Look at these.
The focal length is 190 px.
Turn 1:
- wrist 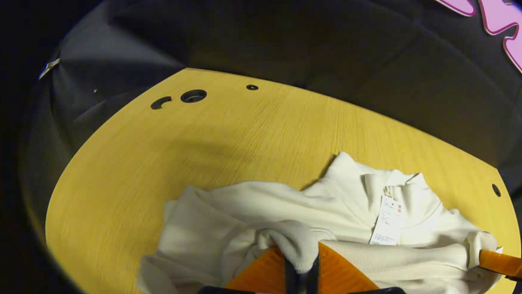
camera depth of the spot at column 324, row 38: 0.243 m
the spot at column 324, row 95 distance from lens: 0.398 m
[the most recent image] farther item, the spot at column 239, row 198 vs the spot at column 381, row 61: the spot at column 381, row 61
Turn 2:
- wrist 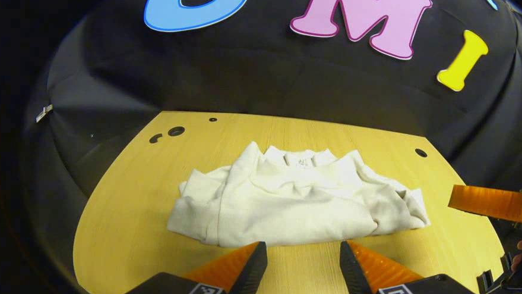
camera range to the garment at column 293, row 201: 0.335 m
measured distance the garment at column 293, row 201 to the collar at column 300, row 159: 0.134 m
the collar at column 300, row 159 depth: 0.438 m
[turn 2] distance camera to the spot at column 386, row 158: 0.464 m
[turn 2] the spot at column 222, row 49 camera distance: 0.407 m
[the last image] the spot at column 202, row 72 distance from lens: 0.463 m
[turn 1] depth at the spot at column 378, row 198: 0.192 m
